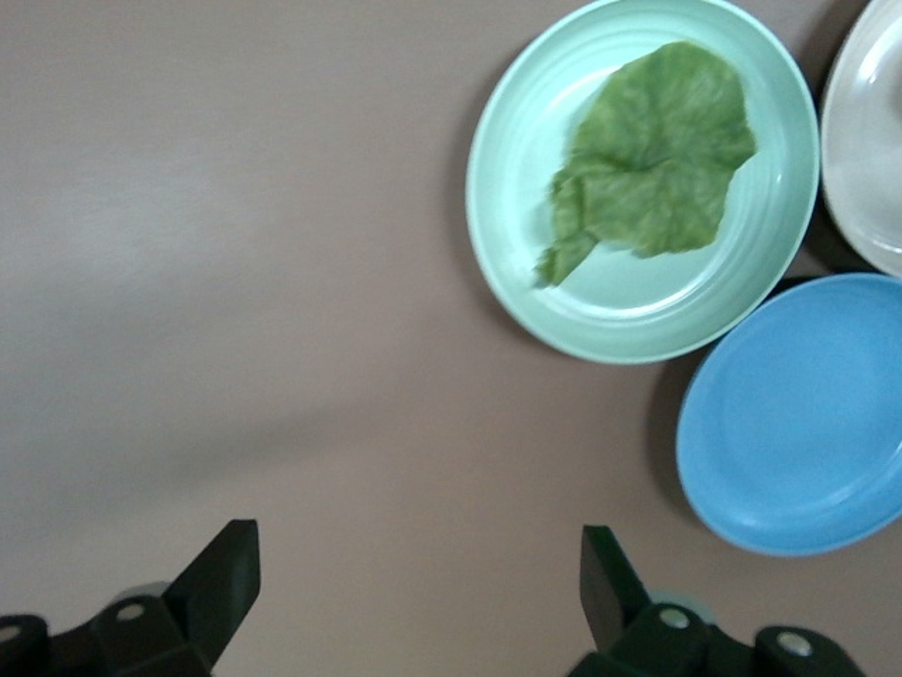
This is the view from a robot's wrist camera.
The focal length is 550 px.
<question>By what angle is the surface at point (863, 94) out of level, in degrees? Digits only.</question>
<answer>5</answer>
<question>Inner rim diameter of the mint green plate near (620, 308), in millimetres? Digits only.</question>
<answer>189</answer>
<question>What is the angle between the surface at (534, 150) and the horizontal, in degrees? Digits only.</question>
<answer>11</answer>
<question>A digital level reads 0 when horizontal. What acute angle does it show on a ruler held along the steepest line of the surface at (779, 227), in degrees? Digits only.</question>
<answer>46</answer>
